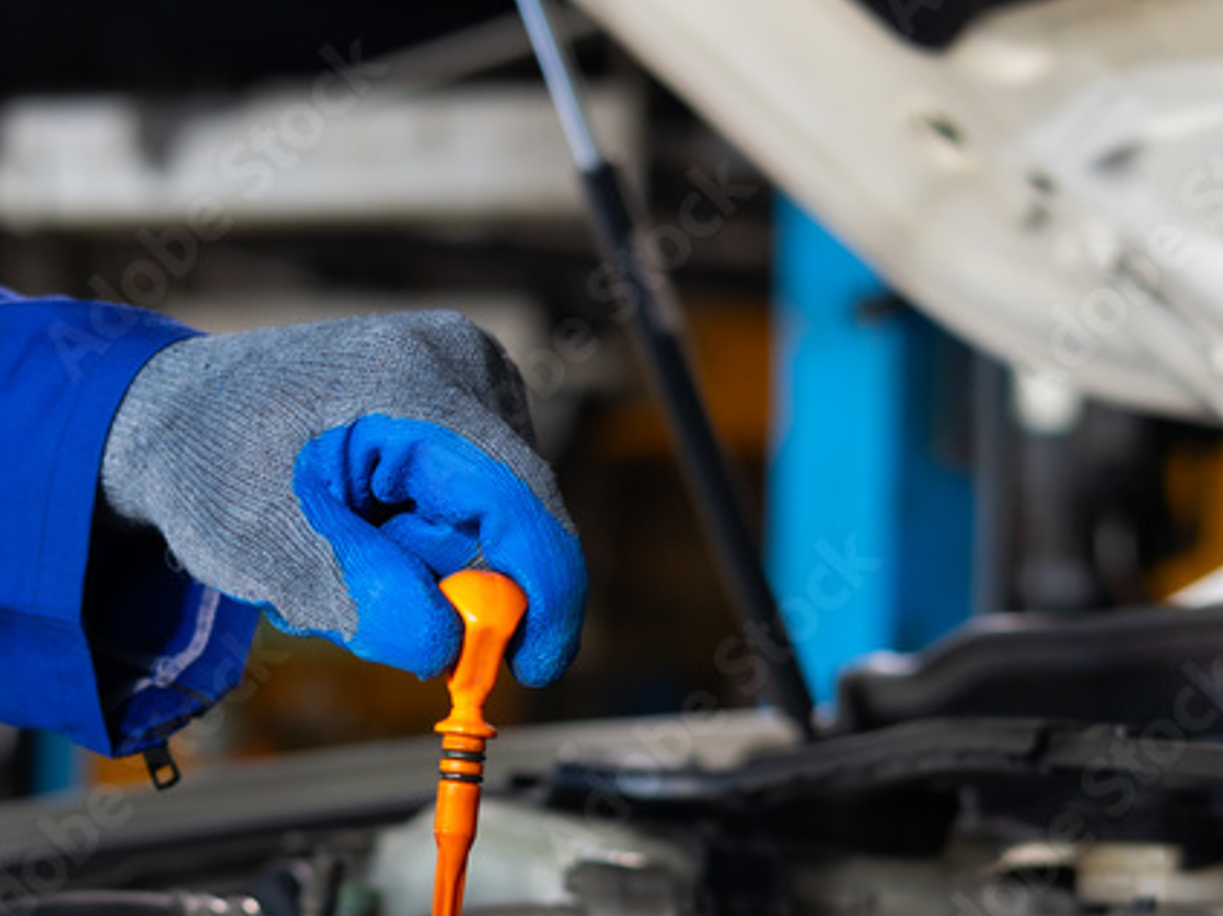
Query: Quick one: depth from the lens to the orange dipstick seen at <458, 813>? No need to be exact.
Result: 83 centimeters
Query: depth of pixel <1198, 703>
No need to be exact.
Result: 95 centimeters
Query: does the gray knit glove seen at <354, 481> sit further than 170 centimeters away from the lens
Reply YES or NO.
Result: NO
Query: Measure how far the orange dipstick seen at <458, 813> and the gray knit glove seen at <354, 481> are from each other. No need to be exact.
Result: 10 centimeters
